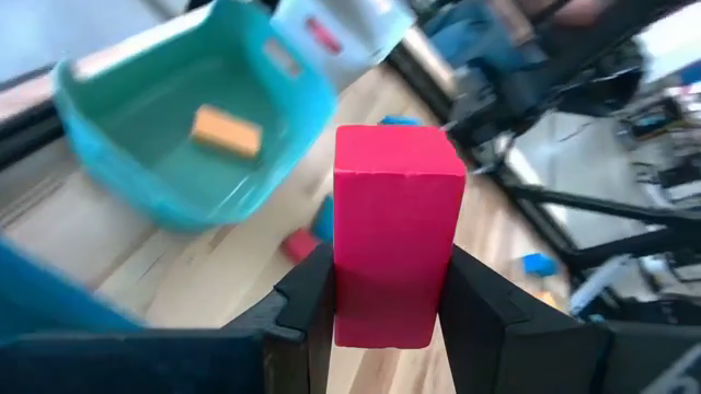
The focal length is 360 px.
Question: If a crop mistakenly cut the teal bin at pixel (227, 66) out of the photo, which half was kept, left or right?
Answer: right

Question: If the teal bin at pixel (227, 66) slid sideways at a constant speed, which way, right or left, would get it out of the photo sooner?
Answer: left

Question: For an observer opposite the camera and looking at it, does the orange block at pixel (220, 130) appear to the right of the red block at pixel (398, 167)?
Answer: yes

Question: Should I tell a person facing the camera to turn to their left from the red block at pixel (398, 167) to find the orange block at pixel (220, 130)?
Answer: no

